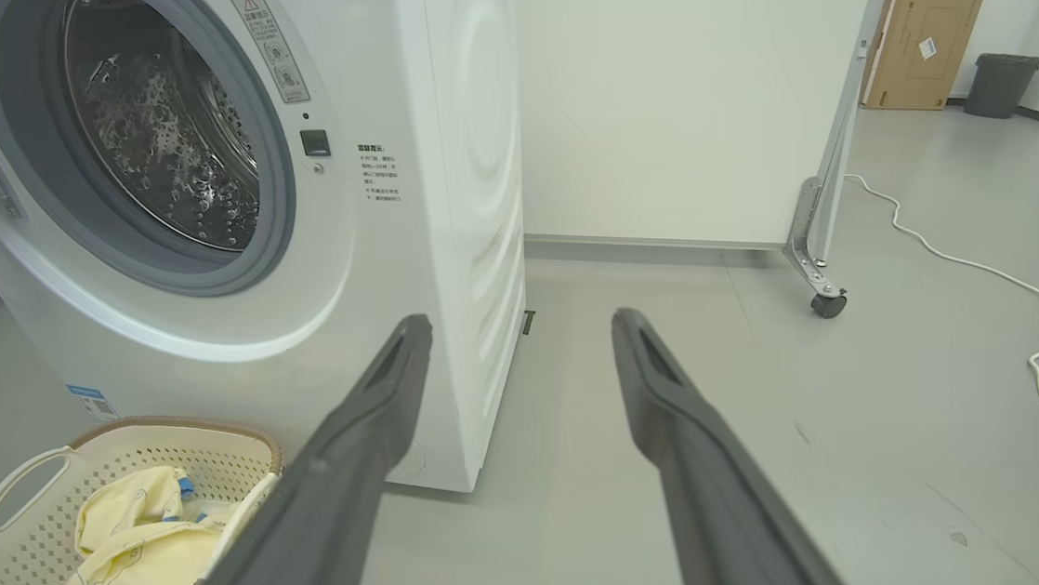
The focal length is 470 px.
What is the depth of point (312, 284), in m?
0.459
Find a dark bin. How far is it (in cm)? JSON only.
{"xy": [1005, 73], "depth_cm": 231.6}
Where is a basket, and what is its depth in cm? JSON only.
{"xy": [18, 561], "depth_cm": 45.2}
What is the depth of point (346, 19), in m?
0.312
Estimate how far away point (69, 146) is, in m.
0.475
